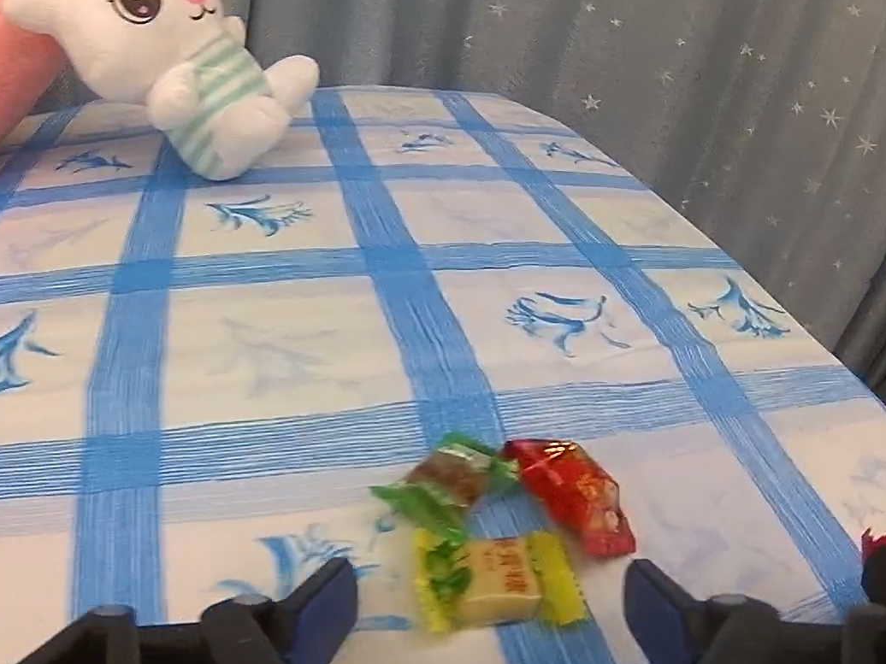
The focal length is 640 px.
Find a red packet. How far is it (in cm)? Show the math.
Pixel: (580, 497)
Endpoints: (548, 515), (603, 469)
Size in the image = √((603 − 548)² + (515 − 469)²) = 72 px
True size ≈ 2.2 cm
Distance = focal length × true size / size in the image = 640 × 2.2 / 72 = 19.6 cm
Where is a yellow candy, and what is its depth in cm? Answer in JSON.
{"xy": [499, 581], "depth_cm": 16.6}
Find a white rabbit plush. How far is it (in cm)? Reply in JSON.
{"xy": [187, 61], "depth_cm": 27.4}
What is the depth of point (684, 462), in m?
0.23
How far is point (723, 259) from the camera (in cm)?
36.7
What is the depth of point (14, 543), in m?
0.15
